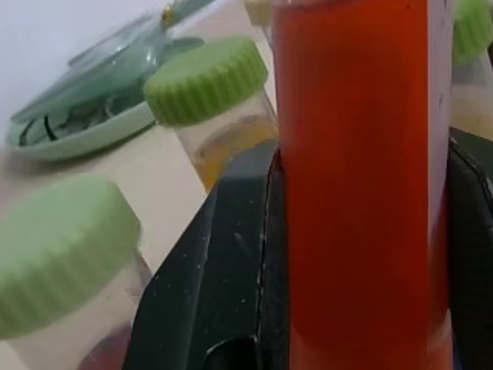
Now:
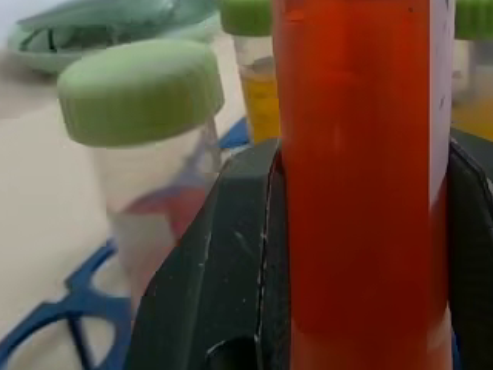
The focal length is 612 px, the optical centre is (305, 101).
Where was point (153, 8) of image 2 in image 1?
[138, 68]
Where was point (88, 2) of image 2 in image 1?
[76, 78]
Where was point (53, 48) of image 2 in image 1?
[51, 134]
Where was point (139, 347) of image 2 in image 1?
on the gripper
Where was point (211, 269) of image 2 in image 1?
on the gripper
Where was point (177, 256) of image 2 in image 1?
on the gripper
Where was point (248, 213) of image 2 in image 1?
on the gripper
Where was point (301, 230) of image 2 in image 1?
on the gripper
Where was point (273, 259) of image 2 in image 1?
on the gripper
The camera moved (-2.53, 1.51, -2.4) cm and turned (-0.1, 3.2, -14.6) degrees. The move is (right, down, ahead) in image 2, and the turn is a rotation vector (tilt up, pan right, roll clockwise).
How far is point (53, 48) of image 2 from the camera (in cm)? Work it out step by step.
Same point in image 1: (51, 134)
Lens distortion: small
Corrected for the turn = (51, 134) rotated by (0.1, -3.2, 14.6) degrees = (10, 63)
Parallax in x = 10 - 53 = -43 px
Pixels from centre = 10 - 305 = -295 px
Depth = (focal length * move right - pixels from centre * move ahead) / parallax = (612 * (-2.53) - (-295) * (-2.4)) / (-43) = (-1548.36 - 708) / (-43) = -2256.36 / (-43) = 52.5 cm
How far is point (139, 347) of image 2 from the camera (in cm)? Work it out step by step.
Same point in image 1: it moves with the camera, so can't triangulate
Estimated depth: about 5.8 cm
